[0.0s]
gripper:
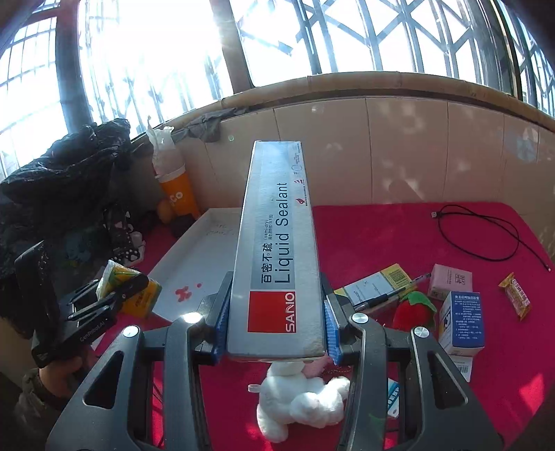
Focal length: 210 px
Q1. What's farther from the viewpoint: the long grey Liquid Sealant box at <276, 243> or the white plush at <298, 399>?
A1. the white plush

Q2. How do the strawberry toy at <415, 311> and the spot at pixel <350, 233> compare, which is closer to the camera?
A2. the strawberry toy at <415, 311>

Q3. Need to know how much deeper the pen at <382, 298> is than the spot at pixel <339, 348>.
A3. 17.9 cm

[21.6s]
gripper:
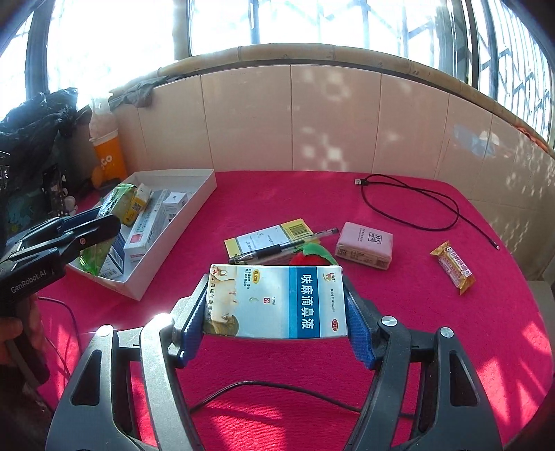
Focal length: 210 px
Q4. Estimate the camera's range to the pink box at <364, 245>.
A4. 25.1 cm

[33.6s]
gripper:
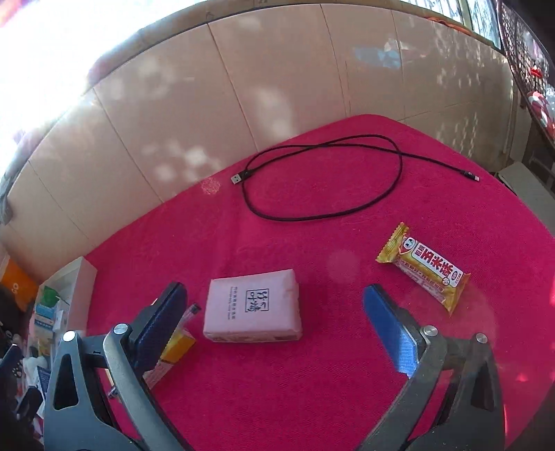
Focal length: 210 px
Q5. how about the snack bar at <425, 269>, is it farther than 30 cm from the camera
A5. no

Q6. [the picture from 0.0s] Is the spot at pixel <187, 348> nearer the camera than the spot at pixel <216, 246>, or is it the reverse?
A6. the spot at pixel <187, 348>

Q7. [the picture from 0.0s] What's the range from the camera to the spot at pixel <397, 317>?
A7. 21.4 cm

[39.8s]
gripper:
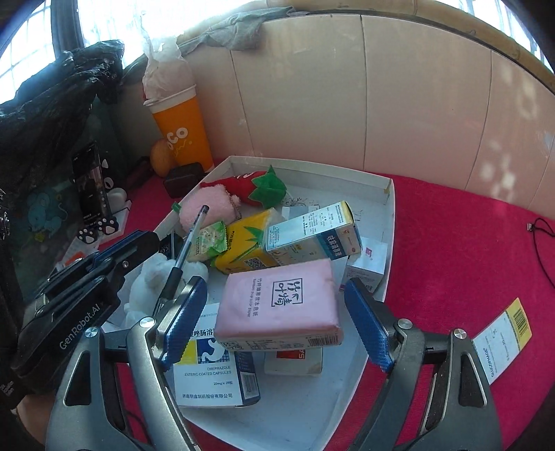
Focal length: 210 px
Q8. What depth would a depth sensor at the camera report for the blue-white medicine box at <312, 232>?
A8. 15.0 cm

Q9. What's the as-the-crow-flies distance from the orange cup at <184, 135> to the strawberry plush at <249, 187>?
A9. 15.6 cm

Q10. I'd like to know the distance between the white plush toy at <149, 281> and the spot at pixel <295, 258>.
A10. 13.3 cm

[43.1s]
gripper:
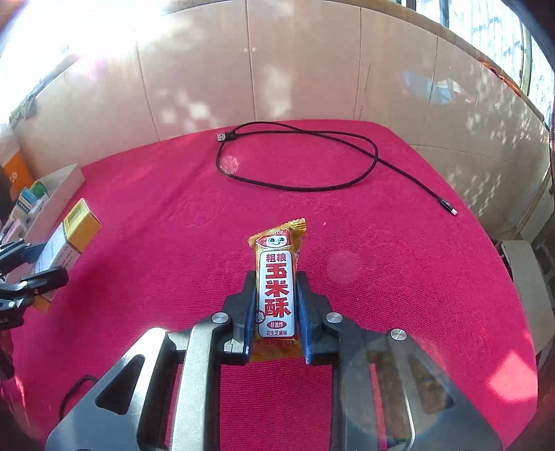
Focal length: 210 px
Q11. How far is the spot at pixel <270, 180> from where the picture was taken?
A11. 23.5 cm

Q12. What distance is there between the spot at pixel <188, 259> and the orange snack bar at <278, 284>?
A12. 10.0 cm

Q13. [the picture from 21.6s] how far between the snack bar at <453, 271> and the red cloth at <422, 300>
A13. 7.3 cm

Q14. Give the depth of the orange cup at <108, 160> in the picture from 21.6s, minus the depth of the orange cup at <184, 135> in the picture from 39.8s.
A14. 11.8 cm

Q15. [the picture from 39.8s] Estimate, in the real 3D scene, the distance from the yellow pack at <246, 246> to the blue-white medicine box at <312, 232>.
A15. 6.4 cm

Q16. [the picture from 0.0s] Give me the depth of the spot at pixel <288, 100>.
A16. 42.5 cm

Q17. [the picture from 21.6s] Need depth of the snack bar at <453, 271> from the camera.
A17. 21.4 cm

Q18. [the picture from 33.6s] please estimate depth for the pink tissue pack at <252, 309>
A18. 14.6 cm

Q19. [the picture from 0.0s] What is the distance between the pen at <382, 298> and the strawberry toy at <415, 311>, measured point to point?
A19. 5.2 cm

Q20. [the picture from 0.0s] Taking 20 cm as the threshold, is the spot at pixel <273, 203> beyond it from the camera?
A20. no

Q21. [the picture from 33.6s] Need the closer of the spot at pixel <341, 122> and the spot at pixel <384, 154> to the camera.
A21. the spot at pixel <384, 154>

